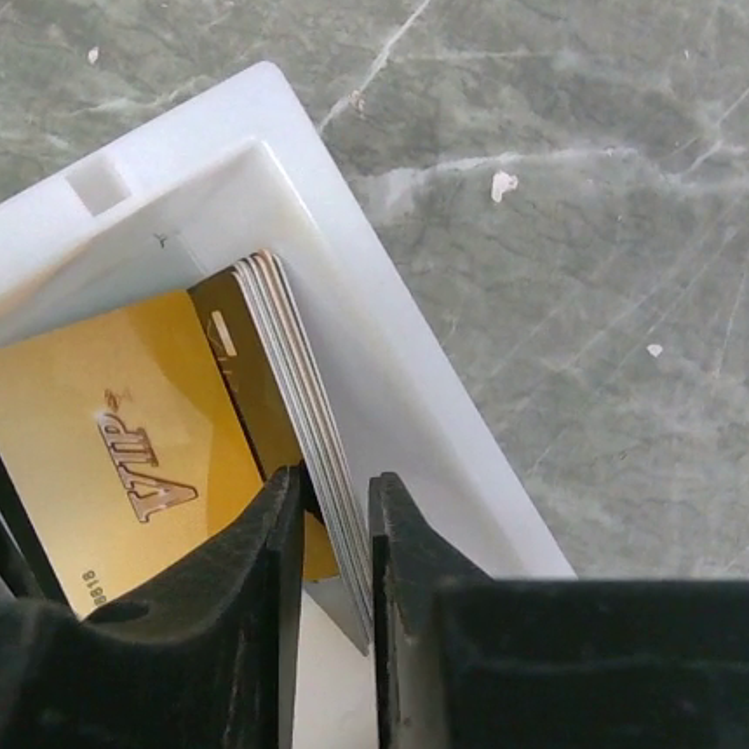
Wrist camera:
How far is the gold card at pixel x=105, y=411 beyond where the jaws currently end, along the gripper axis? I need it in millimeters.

12 millimeters.

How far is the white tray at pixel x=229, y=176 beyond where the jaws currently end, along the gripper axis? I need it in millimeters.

19 millimeters.

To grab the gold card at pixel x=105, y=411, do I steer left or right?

Left.

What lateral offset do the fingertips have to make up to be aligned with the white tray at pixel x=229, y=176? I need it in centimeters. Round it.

Left 2 centimeters.

